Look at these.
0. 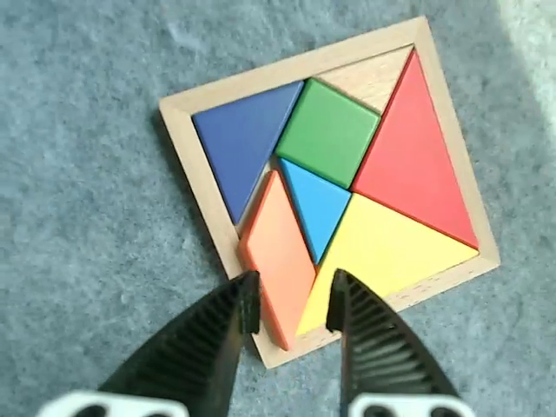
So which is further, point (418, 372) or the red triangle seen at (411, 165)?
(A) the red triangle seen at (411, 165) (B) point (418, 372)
(A) the red triangle seen at (411, 165)
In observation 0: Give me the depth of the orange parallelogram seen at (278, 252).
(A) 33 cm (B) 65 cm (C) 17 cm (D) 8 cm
(C) 17 cm
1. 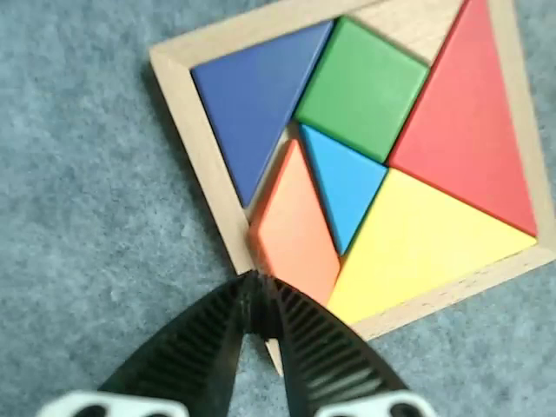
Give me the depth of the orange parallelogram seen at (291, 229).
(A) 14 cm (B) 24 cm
(A) 14 cm
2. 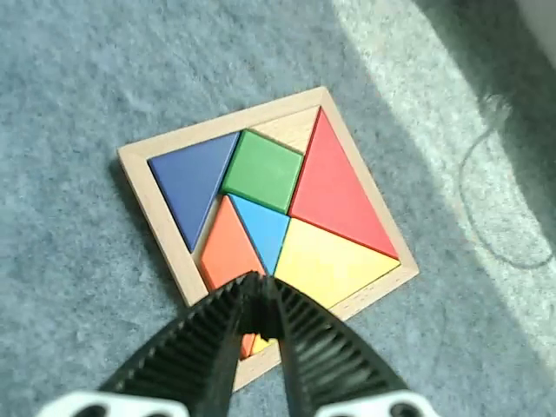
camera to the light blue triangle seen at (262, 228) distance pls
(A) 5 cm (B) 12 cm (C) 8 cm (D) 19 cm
(D) 19 cm
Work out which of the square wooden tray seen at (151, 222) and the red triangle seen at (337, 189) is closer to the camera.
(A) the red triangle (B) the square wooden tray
(B) the square wooden tray
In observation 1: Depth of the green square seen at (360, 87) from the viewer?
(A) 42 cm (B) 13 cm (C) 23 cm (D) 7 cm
(B) 13 cm
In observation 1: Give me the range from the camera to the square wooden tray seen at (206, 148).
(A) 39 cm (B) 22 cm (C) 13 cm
(C) 13 cm
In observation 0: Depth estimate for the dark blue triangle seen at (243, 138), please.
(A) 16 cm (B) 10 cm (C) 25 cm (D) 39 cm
(A) 16 cm
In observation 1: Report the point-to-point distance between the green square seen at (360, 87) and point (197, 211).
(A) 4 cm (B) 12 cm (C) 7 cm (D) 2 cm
(C) 7 cm
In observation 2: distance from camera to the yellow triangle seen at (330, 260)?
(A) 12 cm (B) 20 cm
(B) 20 cm
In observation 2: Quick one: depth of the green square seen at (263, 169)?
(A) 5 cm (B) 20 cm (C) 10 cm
(B) 20 cm
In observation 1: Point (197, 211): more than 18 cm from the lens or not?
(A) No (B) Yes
(A) No
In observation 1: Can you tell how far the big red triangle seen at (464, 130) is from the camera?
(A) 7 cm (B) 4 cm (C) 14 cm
(C) 14 cm
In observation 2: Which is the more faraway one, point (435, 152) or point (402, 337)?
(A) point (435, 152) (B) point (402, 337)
(A) point (435, 152)
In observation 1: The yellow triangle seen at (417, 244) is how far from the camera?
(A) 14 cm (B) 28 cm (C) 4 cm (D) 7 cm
(A) 14 cm
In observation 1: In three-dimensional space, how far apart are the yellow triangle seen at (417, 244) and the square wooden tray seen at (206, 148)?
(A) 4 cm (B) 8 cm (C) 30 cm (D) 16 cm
(B) 8 cm
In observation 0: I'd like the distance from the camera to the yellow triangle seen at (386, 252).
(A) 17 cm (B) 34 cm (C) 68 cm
(A) 17 cm
